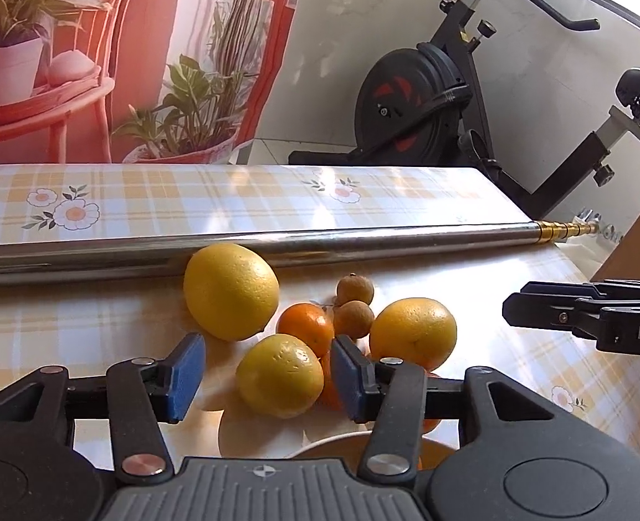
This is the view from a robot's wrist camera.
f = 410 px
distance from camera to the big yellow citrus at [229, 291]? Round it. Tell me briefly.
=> Maybe 23 centimeters.
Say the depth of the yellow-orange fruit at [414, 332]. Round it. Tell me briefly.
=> 25 centimeters.
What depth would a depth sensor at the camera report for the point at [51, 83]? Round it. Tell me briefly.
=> About 45 centimeters from the camera.
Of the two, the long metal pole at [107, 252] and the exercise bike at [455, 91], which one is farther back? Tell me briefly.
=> The exercise bike.
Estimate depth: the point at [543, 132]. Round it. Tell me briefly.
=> Roughly 116 centimeters from the viewpoint.
